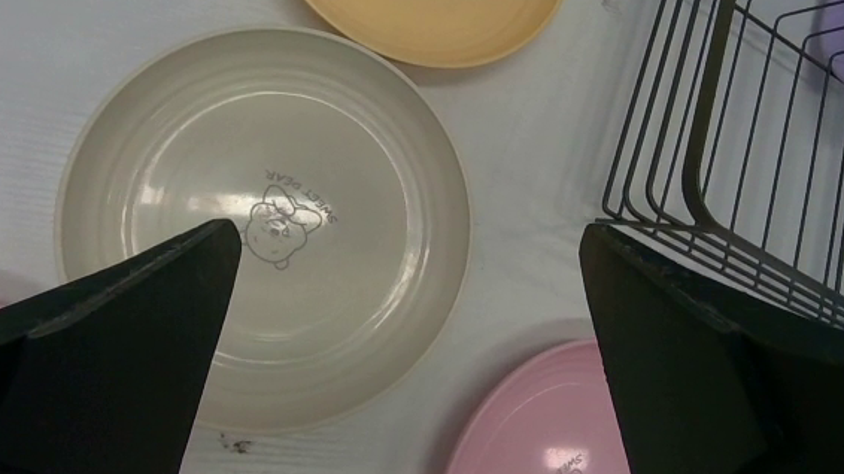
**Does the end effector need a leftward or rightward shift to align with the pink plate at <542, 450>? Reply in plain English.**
It's right for the pink plate at <542, 450>.

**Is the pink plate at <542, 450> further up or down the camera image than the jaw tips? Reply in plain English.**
The pink plate at <542, 450> is further down in the camera image.

